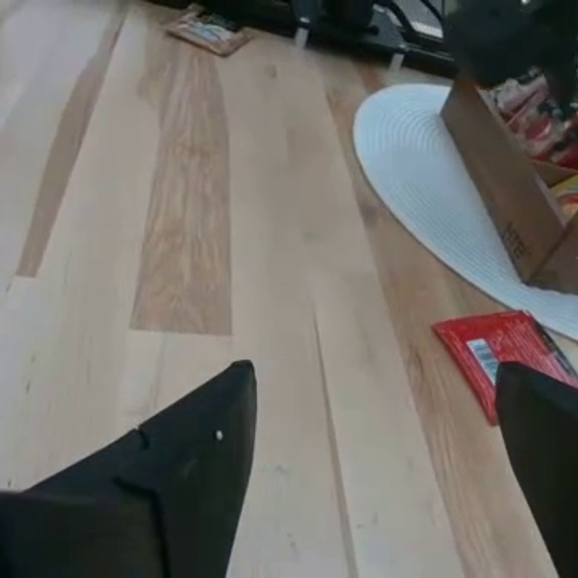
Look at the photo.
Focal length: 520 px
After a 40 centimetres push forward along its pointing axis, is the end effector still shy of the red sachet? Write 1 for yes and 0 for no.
0
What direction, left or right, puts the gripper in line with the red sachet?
Right, as far as I can tell.
